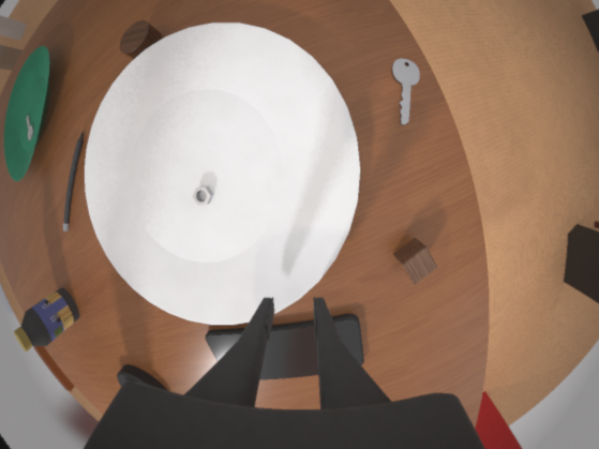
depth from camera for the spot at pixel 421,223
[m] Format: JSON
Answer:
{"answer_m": 0.168}
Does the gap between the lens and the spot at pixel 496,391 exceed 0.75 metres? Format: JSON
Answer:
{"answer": true}
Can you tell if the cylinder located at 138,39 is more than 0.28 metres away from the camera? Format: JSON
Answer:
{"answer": false}
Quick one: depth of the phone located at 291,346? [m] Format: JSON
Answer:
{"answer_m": 0.191}
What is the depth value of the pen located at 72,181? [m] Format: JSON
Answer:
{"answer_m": 0.164}
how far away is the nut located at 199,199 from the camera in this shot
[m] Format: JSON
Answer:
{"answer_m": 0.162}
